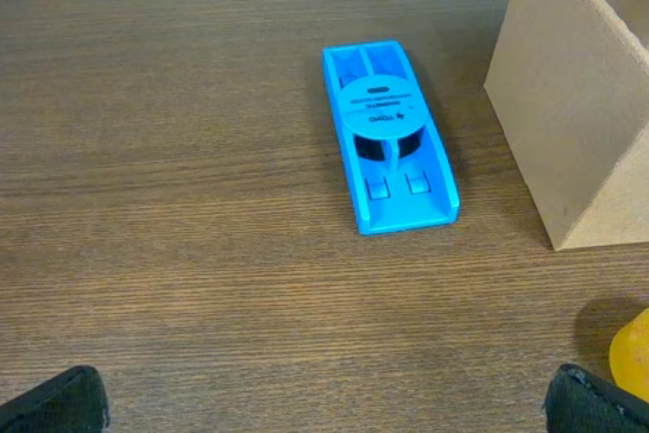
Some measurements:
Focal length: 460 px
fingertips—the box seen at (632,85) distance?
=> The box seen at (632,85) sits 15.8 cm from the gripper's fingertips.
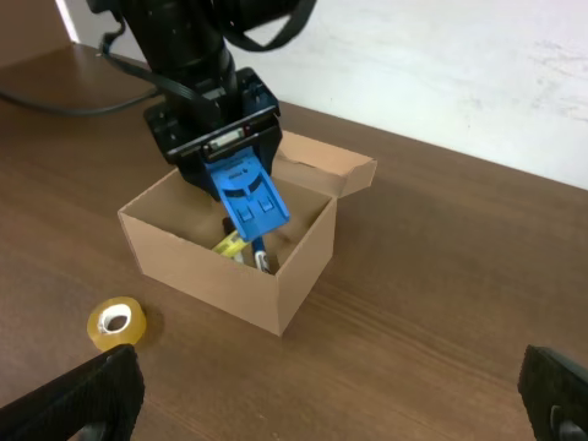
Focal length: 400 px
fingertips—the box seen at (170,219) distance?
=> The box seen at (170,219) sits 44.2 cm from the gripper's fingertips.
